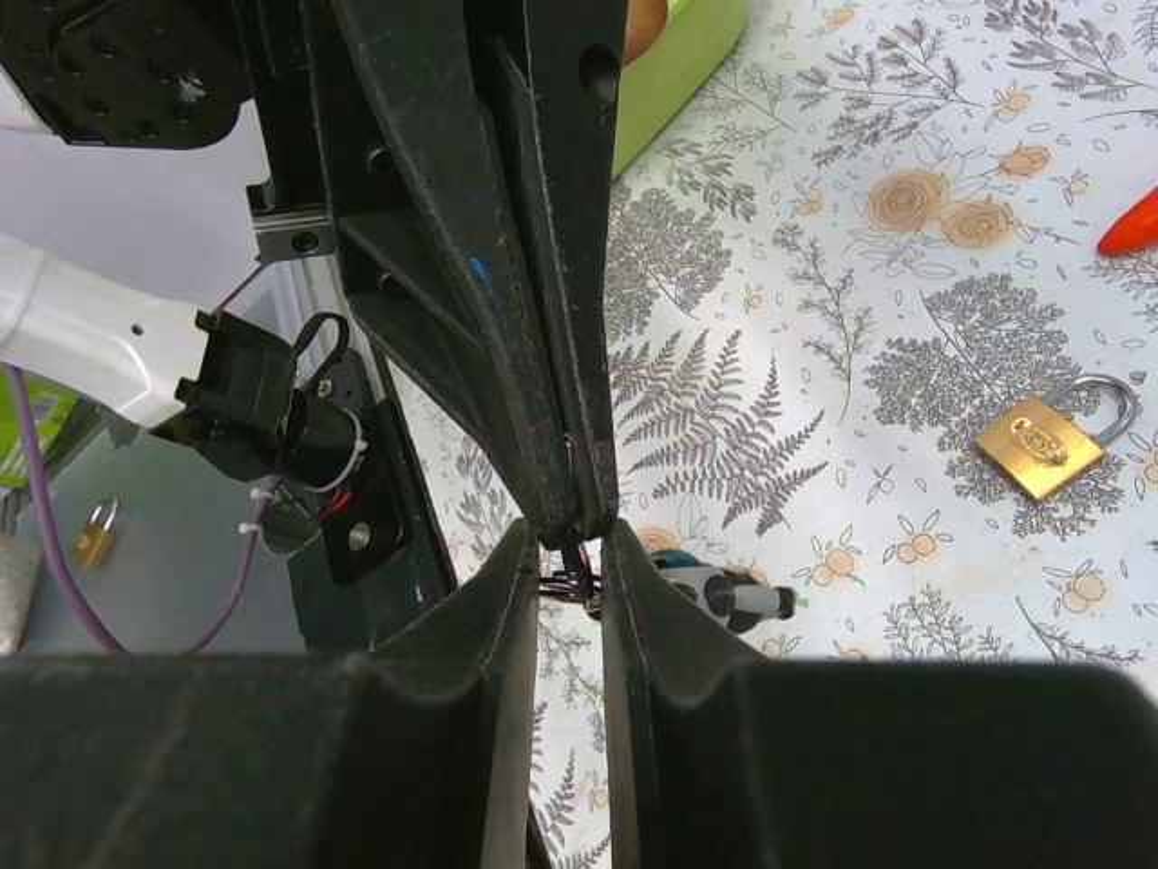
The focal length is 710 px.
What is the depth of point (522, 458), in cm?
12.7
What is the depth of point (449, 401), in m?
0.148
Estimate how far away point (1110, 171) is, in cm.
32.7
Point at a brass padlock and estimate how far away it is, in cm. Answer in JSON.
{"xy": [1043, 451], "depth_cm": 28.9}
